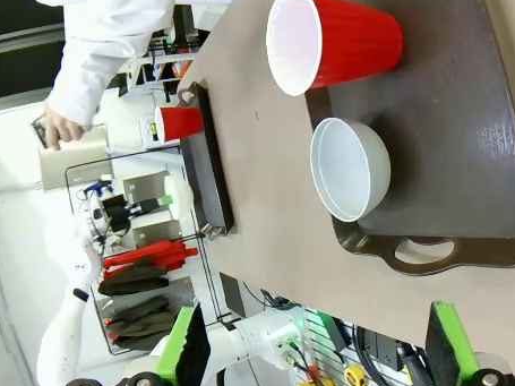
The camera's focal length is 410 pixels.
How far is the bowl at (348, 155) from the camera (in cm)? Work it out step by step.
Real size ≈ 10.8 cm
Edge pixels: (350, 121), (350, 221)
Apparent size = 221 − 121 = 100 px
Depth = focal length × real size ÷ apparent size = 410 × 10.8 ÷ 100 = 44.3 cm
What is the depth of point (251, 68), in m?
0.700
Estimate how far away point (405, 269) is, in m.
0.404
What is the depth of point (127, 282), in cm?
391.6
